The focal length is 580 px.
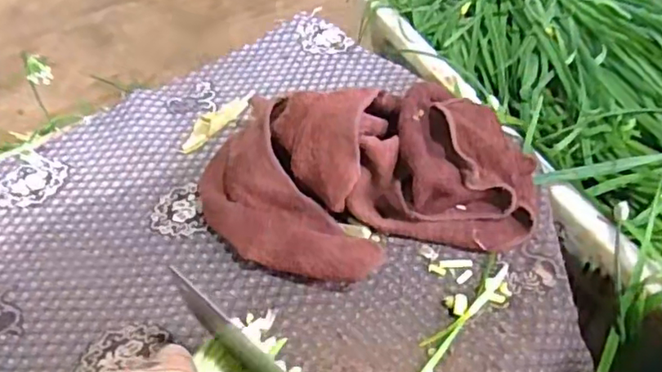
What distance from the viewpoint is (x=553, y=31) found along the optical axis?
66.1cm

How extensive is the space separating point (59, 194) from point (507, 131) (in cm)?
41.7

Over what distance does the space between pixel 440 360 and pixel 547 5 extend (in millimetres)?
480

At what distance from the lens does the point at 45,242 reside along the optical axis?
0.478 m

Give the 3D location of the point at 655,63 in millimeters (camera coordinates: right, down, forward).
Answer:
(343, -129, 614)

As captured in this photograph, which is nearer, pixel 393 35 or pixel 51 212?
pixel 51 212

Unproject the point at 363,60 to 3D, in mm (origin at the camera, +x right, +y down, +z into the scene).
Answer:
(34, -134, 617)

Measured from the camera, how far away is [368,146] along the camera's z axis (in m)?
0.437

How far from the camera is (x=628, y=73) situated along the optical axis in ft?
1.973

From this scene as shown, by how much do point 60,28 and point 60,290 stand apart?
1.077 metres

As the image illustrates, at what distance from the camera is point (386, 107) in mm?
497

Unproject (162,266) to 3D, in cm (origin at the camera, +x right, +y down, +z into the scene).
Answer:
(-13.4, 6.3, 45.5)

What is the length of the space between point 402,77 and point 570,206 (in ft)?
0.694

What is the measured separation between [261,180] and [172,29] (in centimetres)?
98.6

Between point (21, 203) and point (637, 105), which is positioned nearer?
point (21, 203)

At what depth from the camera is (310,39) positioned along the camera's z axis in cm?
64.5

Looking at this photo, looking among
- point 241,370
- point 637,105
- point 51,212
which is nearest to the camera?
point 241,370

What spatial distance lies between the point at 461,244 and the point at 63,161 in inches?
14.62

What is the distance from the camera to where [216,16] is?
52.74 inches

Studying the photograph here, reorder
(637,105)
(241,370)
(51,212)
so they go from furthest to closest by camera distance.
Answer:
(637,105) > (51,212) > (241,370)

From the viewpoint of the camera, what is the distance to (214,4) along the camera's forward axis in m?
1.364

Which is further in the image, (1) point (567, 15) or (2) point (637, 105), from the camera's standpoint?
(1) point (567, 15)

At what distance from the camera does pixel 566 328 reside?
41.6cm
